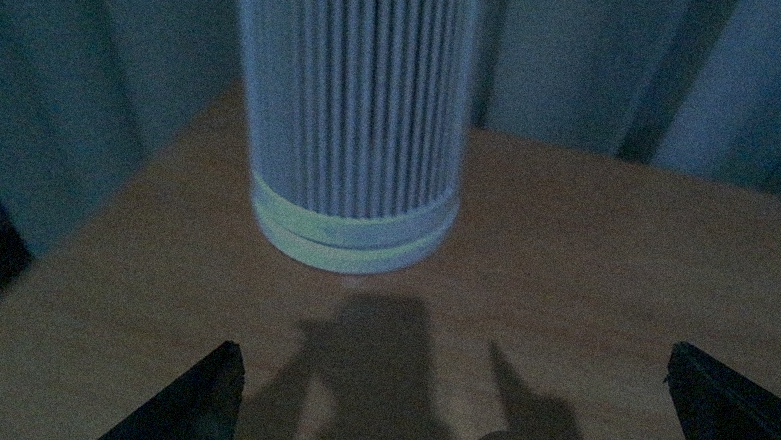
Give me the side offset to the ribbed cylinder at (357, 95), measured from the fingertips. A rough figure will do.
left: 3 centimeters

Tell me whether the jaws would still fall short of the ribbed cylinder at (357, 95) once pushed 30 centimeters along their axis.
no

